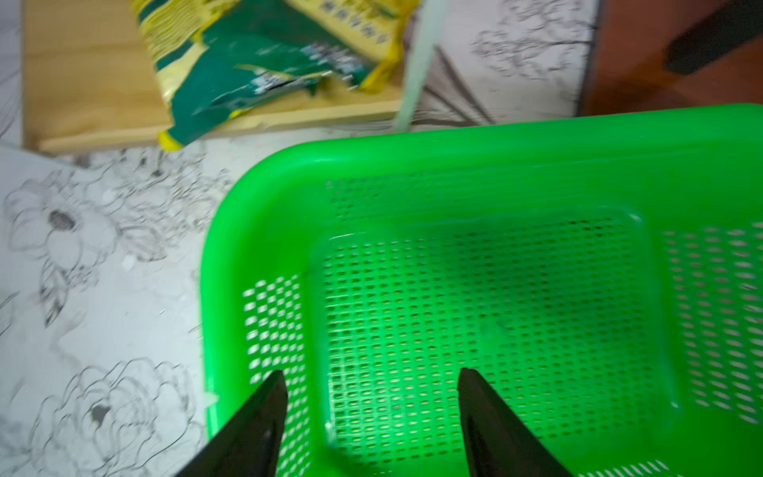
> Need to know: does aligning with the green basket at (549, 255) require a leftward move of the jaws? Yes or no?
No.
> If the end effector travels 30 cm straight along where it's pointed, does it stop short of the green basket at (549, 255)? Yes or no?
No.
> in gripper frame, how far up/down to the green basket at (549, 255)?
Down: 3.5 cm.
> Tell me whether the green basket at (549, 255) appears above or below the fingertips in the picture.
Above.
